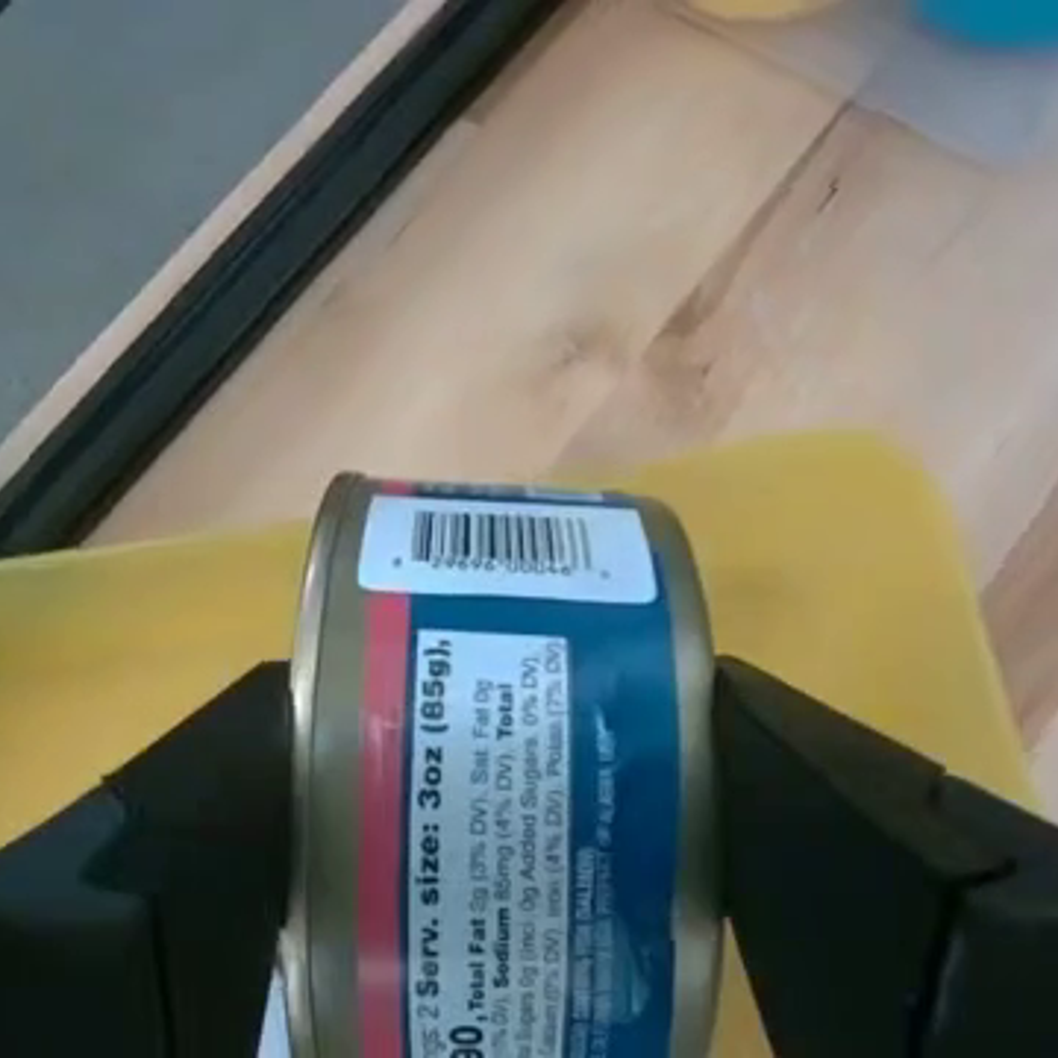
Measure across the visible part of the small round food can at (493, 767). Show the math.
Real span ≈ 4.0 cm
Endpoints: (295, 767), (709, 767)
Span in pixels = 709 − 295 = 414 px
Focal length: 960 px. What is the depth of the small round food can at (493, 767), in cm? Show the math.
Depth = focal length × real span ÷ span in pixels = 960 × 4.0 ÷ 414 = 9.3 cm
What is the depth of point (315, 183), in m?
0.29
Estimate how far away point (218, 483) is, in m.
0.28
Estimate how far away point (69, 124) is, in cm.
133.4
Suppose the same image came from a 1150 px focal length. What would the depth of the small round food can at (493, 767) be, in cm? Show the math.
Depth = focal length × real span ÷ span in pixels = 1150 × 4.0 ÷ 414 = 11.1 cm
